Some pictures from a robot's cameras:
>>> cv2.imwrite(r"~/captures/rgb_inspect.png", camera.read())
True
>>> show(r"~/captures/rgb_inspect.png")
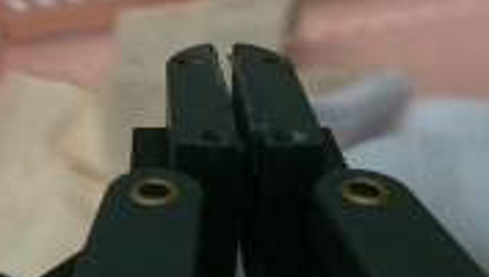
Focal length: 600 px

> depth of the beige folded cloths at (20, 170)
0.240 m.
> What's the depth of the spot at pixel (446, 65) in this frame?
0.248 m.
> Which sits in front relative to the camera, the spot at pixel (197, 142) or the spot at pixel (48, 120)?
The spot at pixel (197, 142).
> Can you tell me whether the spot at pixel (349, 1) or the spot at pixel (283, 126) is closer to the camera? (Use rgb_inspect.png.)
The spot at pixel (283, 126).
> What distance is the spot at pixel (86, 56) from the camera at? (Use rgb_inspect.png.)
0.285 m.
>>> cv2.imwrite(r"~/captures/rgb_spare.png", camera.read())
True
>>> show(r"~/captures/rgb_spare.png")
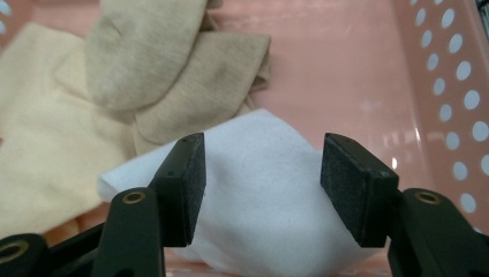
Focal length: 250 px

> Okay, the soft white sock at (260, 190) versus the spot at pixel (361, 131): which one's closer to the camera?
The soft white sock at (260, 190).
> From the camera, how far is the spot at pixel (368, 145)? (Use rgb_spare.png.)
0.145 m.
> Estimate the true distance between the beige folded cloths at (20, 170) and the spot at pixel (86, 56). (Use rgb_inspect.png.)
0.071 m.
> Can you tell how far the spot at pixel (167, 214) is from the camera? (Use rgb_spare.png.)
0.070 m.
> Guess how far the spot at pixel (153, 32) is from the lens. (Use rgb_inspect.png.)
0.241 m.
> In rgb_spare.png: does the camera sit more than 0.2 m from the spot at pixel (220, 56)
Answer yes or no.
No.
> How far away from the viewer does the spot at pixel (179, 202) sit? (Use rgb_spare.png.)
0.069 m.
